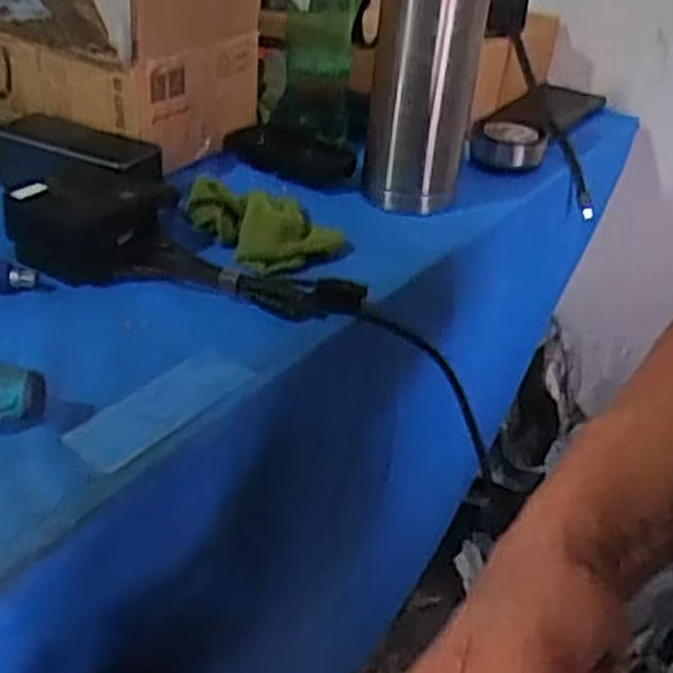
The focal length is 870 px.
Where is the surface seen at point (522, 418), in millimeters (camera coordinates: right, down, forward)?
(218, 96, 1036)

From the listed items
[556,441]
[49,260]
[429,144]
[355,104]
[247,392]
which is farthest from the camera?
[556,441]

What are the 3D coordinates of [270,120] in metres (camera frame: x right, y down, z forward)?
(-0.060, -0.195, 0.785)

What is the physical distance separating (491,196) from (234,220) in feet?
0.76

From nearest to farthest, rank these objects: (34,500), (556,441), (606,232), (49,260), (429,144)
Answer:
1. (34,500)
2. (49,260)
3. (429,144)
4. (606,232)
5. (556,441)

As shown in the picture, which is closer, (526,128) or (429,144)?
(429,144)

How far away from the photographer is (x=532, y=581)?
0.29 m

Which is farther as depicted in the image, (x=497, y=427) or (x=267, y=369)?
(x=497, y=427)

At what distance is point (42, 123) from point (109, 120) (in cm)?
5.3

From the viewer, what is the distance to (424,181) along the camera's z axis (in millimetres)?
694

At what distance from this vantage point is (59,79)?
27.23 inches

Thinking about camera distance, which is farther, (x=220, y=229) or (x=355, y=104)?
(x=355, y=104)

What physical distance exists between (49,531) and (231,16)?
47.1 cm

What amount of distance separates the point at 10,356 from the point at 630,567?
13.80 inches

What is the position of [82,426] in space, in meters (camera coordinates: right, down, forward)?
(-0.135, 0.048, 0.459)

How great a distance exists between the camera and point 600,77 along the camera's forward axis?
3.278 feet

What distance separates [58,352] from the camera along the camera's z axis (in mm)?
508

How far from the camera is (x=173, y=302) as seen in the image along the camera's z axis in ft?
1.84

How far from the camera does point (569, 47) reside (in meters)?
0.96

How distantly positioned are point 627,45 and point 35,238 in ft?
2.31

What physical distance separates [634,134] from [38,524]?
733mm

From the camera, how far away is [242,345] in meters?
0.53

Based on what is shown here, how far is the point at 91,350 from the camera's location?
516mm
